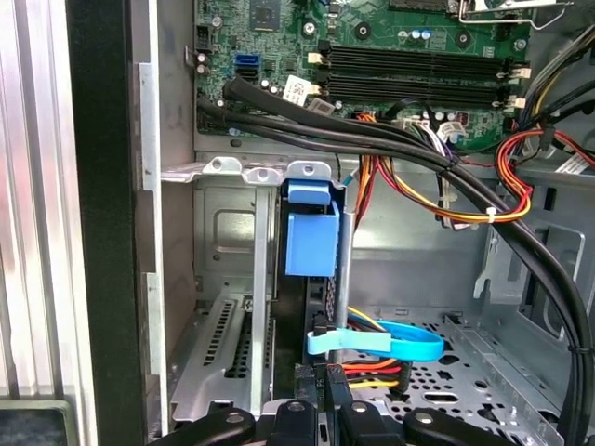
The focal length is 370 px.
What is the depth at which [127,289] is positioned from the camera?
0.136 meters

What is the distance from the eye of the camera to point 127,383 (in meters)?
0.144

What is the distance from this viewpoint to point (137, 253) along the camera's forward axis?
13.5 cm

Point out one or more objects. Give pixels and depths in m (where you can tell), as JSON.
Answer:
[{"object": "disk", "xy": [312, 243], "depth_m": 0.153}, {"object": "blue flat cable", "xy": [390, 343]}, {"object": "metal drive cage", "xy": [232, 280], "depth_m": 0.316}]

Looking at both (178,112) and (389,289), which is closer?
(178,112)

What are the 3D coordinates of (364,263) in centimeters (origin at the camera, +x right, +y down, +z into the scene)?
(5.9, 3.2, 32.2)

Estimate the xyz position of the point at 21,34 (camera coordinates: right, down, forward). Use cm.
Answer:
(-20.8, -14.5, 27.4)

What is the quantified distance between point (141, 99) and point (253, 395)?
13.4 centimetres

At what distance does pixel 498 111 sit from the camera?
11.11 inches

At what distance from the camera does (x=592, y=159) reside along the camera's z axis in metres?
0.247

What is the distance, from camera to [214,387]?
0.194 meters

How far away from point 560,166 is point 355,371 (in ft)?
0.685

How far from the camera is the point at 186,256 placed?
277mm

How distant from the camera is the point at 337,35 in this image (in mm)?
265

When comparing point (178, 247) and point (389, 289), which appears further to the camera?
point (389, 289)

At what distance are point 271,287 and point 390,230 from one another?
0.592ft

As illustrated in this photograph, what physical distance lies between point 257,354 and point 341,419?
65 mm

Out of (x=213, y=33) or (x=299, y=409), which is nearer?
(x=299, y=409)
